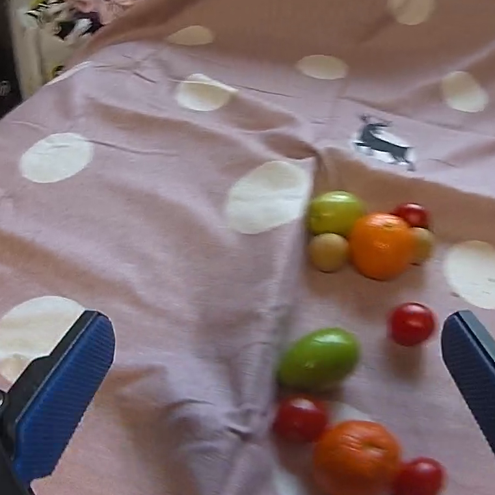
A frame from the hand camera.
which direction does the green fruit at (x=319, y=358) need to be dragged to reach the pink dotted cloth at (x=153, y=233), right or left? left
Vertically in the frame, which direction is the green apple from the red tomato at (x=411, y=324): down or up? up
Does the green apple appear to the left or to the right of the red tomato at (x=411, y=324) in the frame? left
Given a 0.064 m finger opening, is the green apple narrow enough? yes
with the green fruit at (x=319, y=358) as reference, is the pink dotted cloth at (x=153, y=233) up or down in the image up
